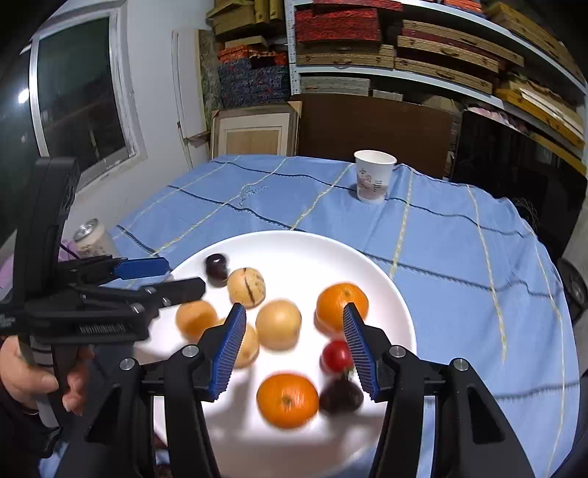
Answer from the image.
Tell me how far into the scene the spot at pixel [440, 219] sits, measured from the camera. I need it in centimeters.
It's 34.2 centimeters away.
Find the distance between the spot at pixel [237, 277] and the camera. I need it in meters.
I'd estimate 0.217 meters.
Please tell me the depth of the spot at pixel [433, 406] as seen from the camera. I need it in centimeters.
Depth: 13.5 centimeters.
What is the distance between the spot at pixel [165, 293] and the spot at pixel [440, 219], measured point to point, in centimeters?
That's roughly 41.2 centimeters.
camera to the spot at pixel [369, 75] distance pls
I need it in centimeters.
The camera is 89.5 centimeters from the spot at pixel [369, 75].
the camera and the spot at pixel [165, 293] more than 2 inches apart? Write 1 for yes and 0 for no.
1
